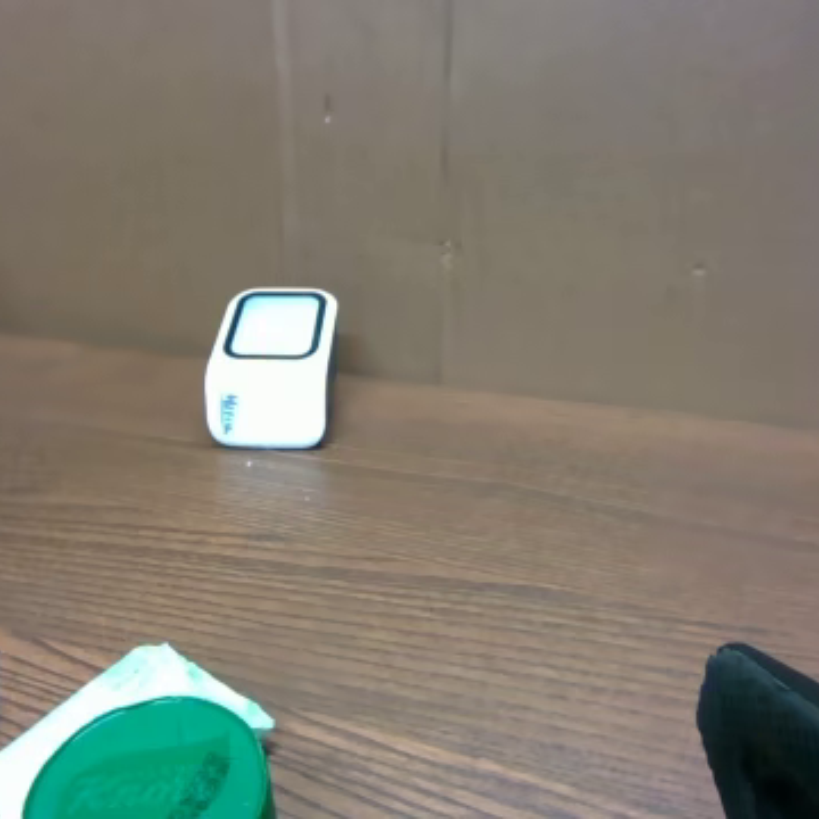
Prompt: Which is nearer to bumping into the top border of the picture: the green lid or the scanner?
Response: the scanner

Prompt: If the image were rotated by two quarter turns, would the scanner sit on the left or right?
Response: right

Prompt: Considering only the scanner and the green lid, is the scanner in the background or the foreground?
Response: the background

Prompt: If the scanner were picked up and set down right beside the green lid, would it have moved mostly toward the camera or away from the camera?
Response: toward the camera

